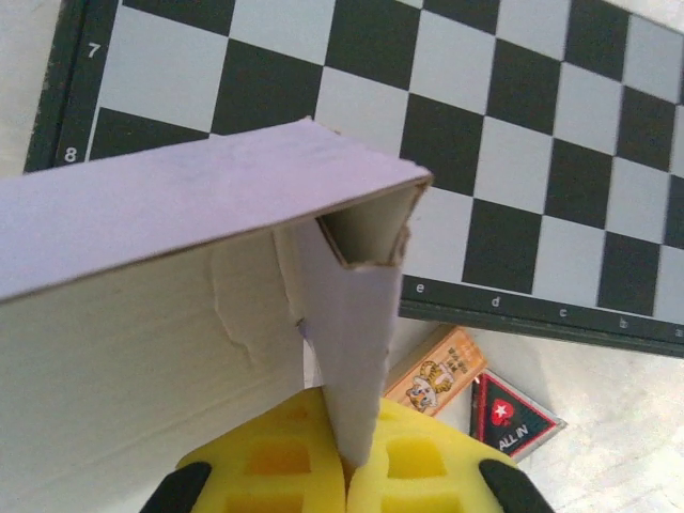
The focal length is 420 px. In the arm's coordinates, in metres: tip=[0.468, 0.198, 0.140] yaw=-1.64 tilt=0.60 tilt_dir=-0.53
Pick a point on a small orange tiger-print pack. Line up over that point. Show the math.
Small orange tiger-print pack: at (435, 372)
Going straight down, the gripper lands at: (285, 360)
Gap right in the image: about 0.082 m
Gap up in the image: about -0.015 m
Image right, in the arm's axes = (cos(yaw), sin(yaw)) = (cos(-1.64), sin(-1.64)) = (-0.069, -0.998)
Image up, in the arm's axes = (-sin(yaw), cos(yaw)) = (0.998, -0.069)
Move = gap right * image right + gap up * image up = 0.082 * (-0.069, -0.998) + (-0.015) * (0.998, -0.069) = (-0.021, -0.081) m
New position = tip + move = (0.468, 0.198) + (-0.021, -0.081) = (0.447, 0.117) m
Length of the move = sqrt((-0.021)^2 + (-0.081)^2) = 0.084 m
Lined up already (within 0.02 m)? 0.084 >= 0.02, so no
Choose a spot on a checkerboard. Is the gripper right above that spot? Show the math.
Checkerboard: at (449, 119)
Going straight down, the gripper lands at: (285, 360)
Gap right in the image: about 0.075 m
Gap up in the image: about 0.105 m
Image right, in the arm's axes = (cos(yaw), sin(yaw)) = (cos(-1.64), sin(-1.64)) = (-0.069, -0.998)
Image up, in the arm's axes = (-sin(yaw), cos(yaw)) = (0.998, -0.069)
Move = gap right * image right + gap up * image up = 0.075 * (-0.069, -0.998) + 0.105 * (0.998, -0.069) = (0.100, -0.082) m
New position = tip + move = (0.468, 0.198) + (0.100, -0.082) = (0.568, 0.116) m
Length of the move = sqrt(0.100^2 + (-0.082)^2) = 0.129 m
Lined up (within 0.02 m)? 0.129 >= 0.02, so no
